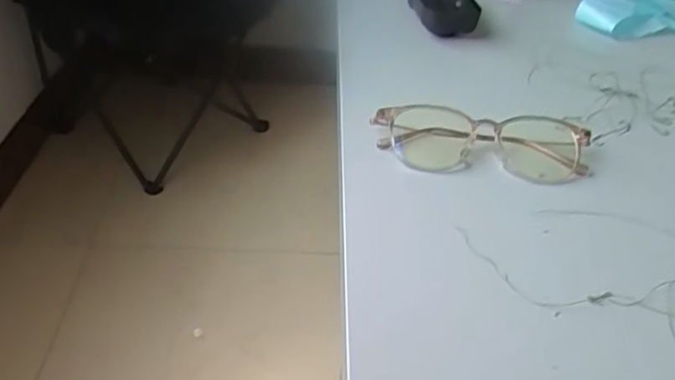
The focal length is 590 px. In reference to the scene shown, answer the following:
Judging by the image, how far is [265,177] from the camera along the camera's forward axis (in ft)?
4.44

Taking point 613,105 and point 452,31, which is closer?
point 613,105

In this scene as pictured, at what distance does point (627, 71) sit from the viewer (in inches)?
17.96

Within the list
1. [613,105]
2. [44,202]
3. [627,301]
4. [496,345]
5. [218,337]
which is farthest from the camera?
[44,202]

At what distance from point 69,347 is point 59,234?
0.25 meters

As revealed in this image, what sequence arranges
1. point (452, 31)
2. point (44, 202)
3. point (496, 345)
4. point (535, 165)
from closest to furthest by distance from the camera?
point (496, 345)
point (535, 165)
point (452, 31)
point (44, 202)

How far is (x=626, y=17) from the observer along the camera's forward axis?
1.658 ft

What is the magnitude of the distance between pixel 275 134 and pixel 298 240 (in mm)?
365

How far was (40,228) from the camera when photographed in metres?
1.34

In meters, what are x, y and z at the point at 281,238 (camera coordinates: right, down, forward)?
(-0.114, 0.100, 1.207)

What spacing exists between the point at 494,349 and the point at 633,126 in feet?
0.76

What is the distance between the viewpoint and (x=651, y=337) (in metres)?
0.27

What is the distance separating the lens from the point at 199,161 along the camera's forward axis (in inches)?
55.61

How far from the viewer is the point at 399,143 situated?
1.191ft

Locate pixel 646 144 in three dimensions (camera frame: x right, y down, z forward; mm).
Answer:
(206, -30, 394)

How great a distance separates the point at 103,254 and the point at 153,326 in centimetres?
19.2

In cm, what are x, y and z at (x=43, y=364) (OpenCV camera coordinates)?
(-61.2, 36.4, 123.1)

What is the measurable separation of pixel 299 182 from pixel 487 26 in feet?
2.72

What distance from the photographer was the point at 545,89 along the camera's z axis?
444 millimetres

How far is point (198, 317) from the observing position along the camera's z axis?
1181 mm

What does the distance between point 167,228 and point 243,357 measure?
1.045 feet

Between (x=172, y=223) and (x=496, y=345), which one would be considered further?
(x=172, y=223)

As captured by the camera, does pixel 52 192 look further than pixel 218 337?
Yes
